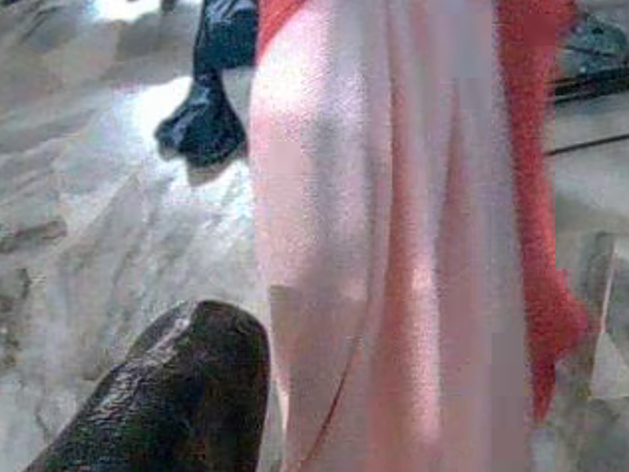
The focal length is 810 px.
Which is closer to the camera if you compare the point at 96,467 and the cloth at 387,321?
point at 96,467

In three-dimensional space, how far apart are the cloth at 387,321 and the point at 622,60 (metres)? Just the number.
1.185

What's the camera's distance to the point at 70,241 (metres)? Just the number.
1.286

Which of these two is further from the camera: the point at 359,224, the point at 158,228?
point at 158,228

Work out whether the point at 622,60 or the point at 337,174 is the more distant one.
point at 622,60

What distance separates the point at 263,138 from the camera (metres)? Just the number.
0.128

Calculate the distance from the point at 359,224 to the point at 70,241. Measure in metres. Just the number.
1.219

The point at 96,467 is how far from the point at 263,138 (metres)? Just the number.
0.070

